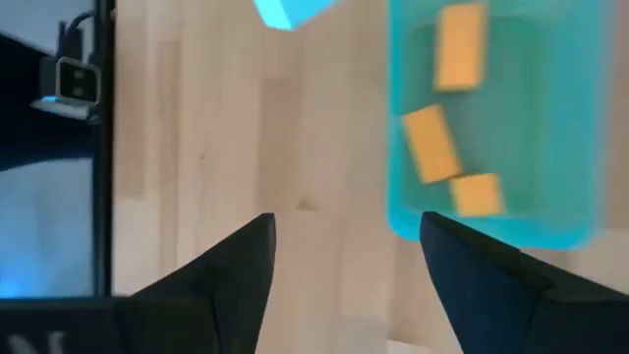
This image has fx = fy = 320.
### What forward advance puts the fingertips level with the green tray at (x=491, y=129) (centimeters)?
16.9 centimeters.

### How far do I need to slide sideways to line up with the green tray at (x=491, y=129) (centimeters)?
14.1 centimeters to the right.

